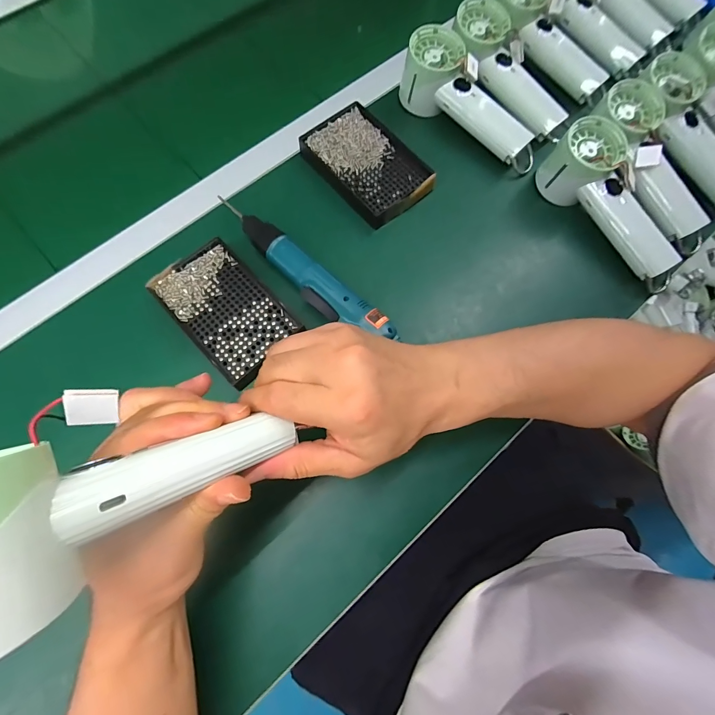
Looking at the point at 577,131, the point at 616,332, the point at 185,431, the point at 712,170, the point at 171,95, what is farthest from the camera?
the point at 171,95

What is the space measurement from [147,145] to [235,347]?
13.98 inches

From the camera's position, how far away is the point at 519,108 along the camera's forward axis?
41.9 centimetres

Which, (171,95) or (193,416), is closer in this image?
(193,416)

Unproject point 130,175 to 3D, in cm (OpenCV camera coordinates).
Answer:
(-31.2, -25.0, 48.6)

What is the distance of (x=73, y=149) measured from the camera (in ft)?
1.458

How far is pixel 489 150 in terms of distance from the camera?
0.419m

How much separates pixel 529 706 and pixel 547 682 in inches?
0.84

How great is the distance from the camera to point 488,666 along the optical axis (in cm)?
30.0

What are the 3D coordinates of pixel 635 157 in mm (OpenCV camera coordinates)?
(302, -217, 384)

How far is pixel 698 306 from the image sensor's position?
31.18 inches

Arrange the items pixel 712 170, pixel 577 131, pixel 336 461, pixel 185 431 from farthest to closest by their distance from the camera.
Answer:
pixel 712 170 → pixel 577 131 → pixel 336 461 → pixel 185 431

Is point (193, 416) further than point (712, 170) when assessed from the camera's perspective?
No

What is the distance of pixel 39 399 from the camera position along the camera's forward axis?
0.360 metres

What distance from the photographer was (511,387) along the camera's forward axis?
23.9 cm

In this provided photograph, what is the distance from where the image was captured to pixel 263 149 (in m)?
0.412

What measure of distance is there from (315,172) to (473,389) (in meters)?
0.323

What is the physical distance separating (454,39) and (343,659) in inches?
30.07

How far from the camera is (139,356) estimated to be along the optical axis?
39.3 cm

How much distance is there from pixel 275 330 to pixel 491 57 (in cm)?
40.9

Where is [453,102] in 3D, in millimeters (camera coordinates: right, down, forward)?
(111, -295, 409)

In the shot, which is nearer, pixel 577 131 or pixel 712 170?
pixel 577 131

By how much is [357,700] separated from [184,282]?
0.534 m
